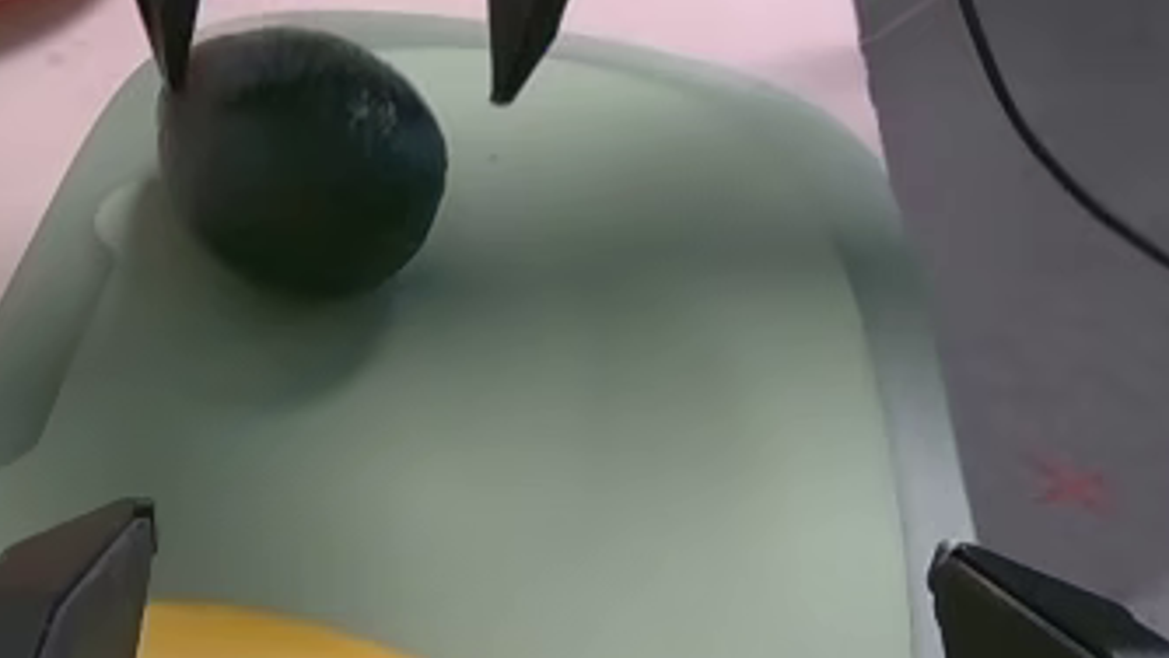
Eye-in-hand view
Would the avocado be in the half of this photo touching the neighbouring image if the neighbour went on the left?
=> Yes.
Where, right or left, would the avocado be in a top-bottom flipped copy of the picture?
=> Left.
